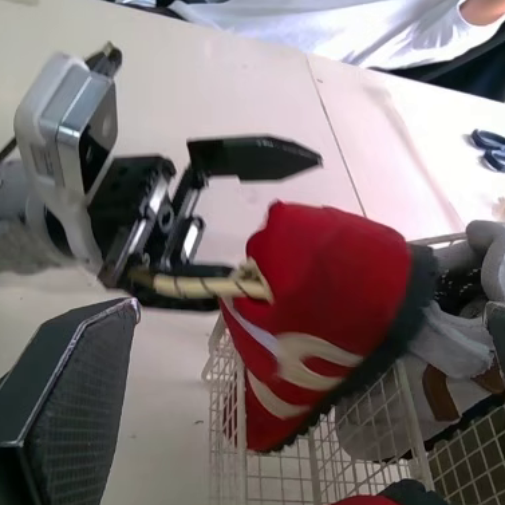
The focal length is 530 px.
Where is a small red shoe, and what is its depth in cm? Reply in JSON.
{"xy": [352, 290], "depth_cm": 18.2}
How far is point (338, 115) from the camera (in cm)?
63.6
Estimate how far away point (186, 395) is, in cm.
34.1
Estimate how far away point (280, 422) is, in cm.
23.2
